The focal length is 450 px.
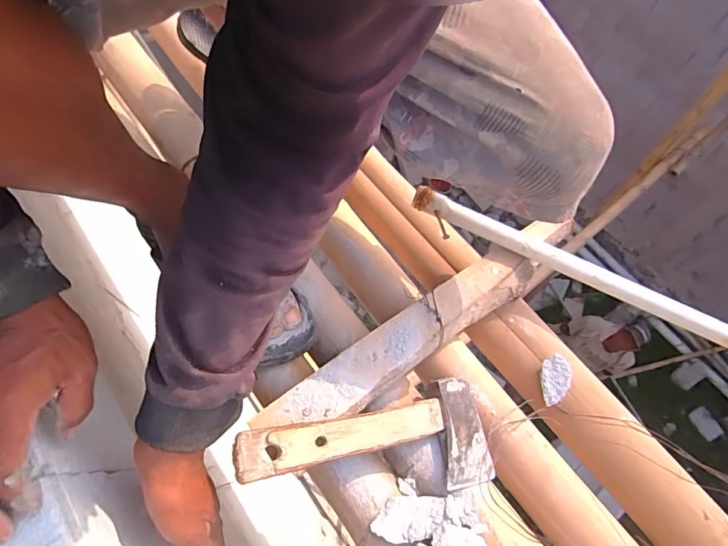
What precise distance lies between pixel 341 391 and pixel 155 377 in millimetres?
163

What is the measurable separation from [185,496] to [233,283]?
0.578 feet

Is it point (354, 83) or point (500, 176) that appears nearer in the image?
point (354, 83)

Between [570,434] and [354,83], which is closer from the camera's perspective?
[354,83]

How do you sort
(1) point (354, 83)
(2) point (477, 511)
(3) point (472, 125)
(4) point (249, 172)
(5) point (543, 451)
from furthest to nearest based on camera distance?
(5) point (543, 451)
(2) point (477, 511)
(3) point (472, 125)
(4) point (249, 172)
(1) point (354, 83)

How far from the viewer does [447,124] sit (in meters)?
0.351

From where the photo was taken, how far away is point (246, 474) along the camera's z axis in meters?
0.352

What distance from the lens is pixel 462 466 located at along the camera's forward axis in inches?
16.48

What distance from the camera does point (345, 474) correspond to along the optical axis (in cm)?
42.1

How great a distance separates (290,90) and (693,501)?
1.648 feet

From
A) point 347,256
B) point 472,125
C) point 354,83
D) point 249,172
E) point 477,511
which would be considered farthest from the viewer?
point 347,256

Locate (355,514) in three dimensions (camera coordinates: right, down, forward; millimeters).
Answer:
(-8, 221, 410)

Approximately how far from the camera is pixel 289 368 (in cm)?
45.9

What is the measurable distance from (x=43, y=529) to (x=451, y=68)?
0.430m

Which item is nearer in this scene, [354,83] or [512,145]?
[354,83]

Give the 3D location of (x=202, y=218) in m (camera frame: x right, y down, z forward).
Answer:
(-0.106, -0.036, 0.294)

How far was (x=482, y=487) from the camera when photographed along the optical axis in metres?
0.424

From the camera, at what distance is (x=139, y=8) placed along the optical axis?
327 mm

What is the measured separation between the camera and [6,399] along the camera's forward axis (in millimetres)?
290

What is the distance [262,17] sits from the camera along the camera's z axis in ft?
0.697

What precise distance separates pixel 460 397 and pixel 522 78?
28.7cm

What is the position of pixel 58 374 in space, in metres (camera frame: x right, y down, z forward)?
(-0.215, 0.072, 0.316)

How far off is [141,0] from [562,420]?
20.46 inches
